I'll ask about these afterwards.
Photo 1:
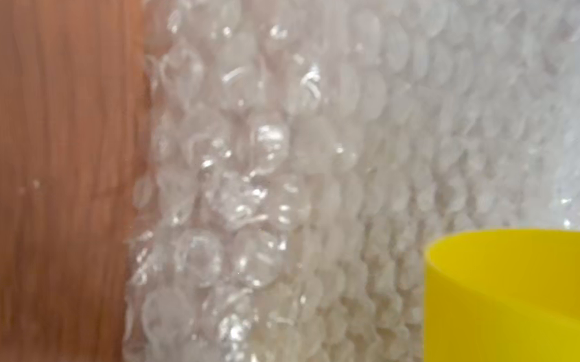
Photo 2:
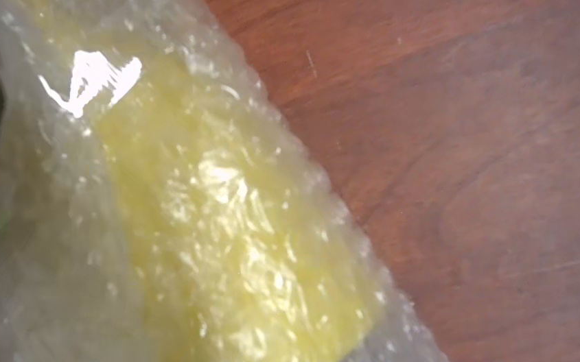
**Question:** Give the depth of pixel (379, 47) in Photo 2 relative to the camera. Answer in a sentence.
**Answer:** I'd estimate 16cm.

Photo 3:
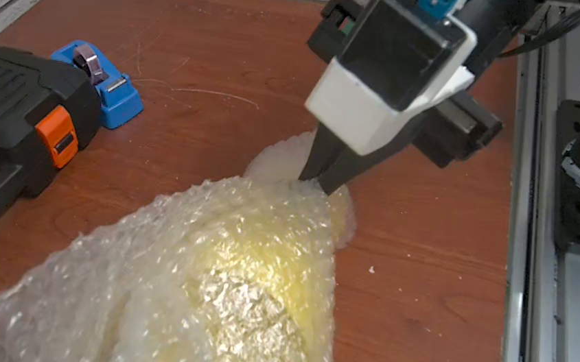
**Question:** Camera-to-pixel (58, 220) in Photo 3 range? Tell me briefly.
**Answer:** Approximately 41cm.

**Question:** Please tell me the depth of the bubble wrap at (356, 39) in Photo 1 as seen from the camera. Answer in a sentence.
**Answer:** I'd estimate 9cm.

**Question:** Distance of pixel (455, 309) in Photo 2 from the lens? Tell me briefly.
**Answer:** Around 15cm.

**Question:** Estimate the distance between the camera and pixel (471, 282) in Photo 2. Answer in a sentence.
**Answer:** Pixel (471, 282) in Photo 2 sits about 15cm away.

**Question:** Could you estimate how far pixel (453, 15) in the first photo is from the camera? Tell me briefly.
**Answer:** 11cm.

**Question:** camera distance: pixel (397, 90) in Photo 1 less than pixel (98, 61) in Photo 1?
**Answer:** no

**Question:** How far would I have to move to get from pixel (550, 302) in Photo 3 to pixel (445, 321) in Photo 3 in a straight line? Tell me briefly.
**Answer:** Around 9cm.

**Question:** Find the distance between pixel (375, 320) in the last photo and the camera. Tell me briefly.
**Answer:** 37cm, roughly.

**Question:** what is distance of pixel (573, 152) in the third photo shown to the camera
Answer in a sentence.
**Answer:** That's 47cm.

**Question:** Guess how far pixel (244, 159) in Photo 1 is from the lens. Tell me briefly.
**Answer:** Close to 8cm.

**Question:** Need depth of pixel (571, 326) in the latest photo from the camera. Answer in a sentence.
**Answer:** The depth is 38cm.

